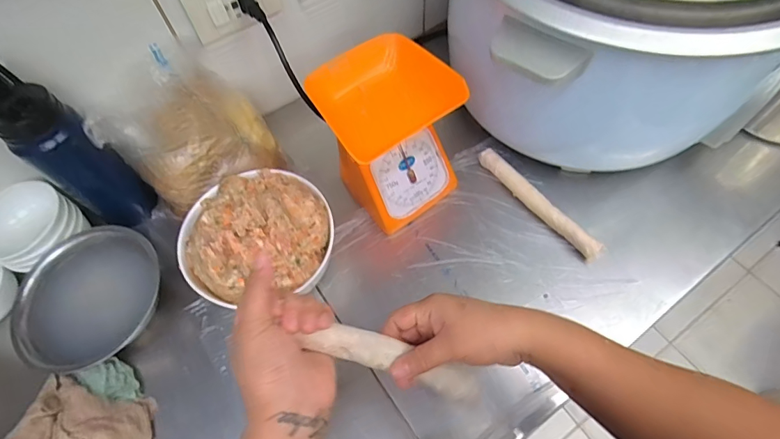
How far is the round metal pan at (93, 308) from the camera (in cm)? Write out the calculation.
Endpoints: (14, 302), (157, 302)
Actual size ~ 17.1 cm
Size in the image = 157 - 14 = 143 px
Focal length ~ 420 px
Distance = focal length * actual size / size in the image = 420 * 17.1 / 143 = 50.2 cm
